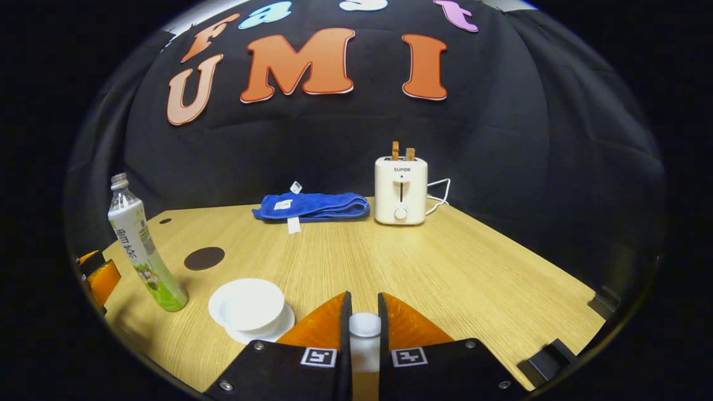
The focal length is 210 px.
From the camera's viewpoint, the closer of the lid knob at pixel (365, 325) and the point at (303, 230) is the lid knob at pixel (365, 325).
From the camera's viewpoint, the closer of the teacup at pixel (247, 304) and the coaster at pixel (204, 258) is the teacup.
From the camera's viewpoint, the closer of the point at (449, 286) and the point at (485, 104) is the point at (449, 286).
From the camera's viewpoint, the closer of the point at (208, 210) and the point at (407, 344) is the point at (407, 344).
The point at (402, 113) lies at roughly 61.5 centimeters from the camera.
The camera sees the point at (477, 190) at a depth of 70.0 centimeters.
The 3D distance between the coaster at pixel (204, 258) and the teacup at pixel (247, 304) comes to 26.5 centimeters.
